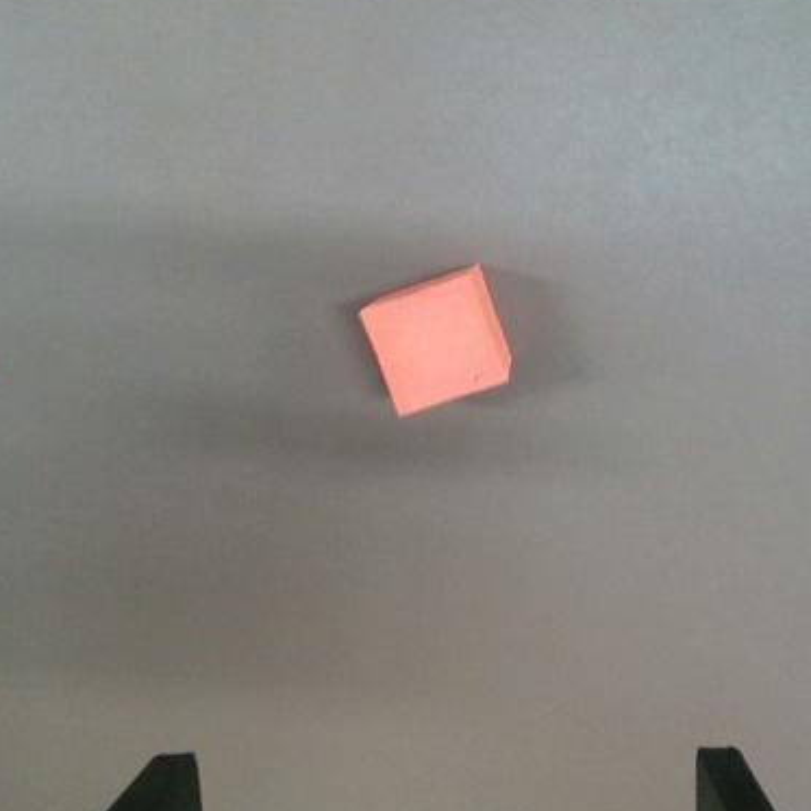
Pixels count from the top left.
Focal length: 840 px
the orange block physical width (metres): 0.068
